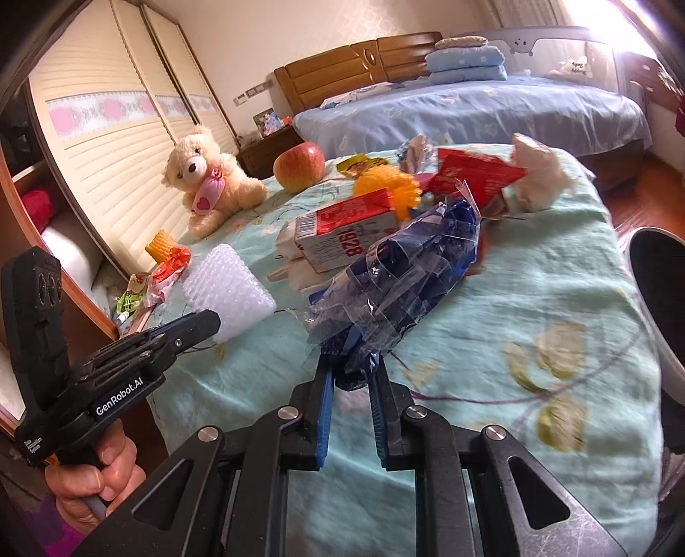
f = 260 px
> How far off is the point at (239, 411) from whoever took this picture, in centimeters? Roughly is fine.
Close to 16 centimeters.
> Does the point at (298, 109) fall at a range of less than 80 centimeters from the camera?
no
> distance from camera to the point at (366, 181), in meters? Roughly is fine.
The depth is 0.23 meters.
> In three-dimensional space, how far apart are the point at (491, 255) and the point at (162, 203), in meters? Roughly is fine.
That's roughly 1.00 meters.
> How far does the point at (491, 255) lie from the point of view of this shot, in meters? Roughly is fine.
0.18 meters or so.
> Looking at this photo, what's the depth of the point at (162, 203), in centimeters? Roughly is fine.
It's roughly 73 centimeters from the lens.
